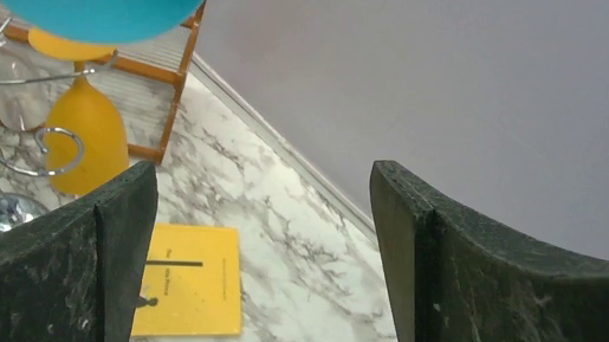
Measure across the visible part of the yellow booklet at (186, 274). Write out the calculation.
True size ~ 14.2 cm
Edge pixels: (186, 226), (186, 334)
Apparent size = 334 - 226 = 108 px
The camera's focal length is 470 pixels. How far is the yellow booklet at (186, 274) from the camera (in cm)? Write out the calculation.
Depth = focal length * true size / apparent size = 470 * 14.2 / 108 = 61.8 cm
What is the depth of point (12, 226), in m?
0.597
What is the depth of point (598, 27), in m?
0.475
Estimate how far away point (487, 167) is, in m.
0.631
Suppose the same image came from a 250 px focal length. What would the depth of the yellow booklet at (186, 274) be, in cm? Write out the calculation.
Depth = focal length * true size / apparent size = 250 * 14.2 / 108 = 32.9 cm
